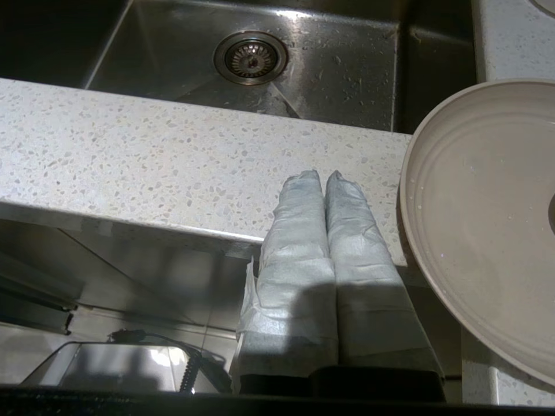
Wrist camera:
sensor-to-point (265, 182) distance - 252 mm
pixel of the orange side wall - Not visible
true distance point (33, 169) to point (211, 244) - 131 mm
